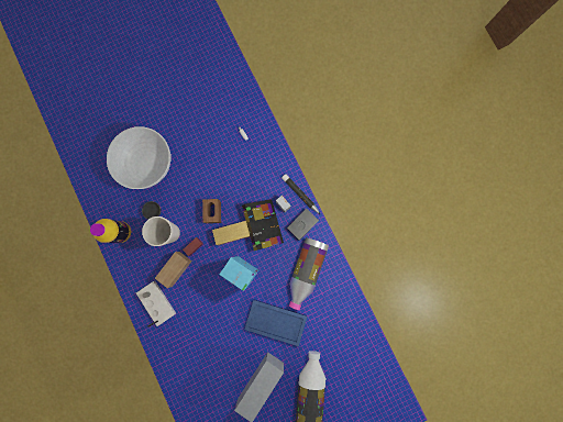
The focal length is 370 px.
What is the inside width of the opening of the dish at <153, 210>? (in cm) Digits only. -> 4.7
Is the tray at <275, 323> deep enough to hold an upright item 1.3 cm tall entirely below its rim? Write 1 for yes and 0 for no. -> 0
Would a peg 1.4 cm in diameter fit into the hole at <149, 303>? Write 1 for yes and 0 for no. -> 1
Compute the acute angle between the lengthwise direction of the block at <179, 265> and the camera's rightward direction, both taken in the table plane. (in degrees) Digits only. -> 53
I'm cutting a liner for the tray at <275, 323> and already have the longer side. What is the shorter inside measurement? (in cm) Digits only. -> 6.3
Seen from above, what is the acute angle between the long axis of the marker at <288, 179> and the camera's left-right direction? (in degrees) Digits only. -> 47
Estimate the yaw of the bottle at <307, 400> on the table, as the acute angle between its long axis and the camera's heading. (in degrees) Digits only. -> 6
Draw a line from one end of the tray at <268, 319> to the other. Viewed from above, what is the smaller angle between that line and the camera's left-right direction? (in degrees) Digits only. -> 17
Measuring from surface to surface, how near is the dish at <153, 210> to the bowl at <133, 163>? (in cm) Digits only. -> 4.0
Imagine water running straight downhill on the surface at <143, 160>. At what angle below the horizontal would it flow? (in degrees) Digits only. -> 0
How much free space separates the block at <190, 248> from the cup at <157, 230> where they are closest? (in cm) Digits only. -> 3.3
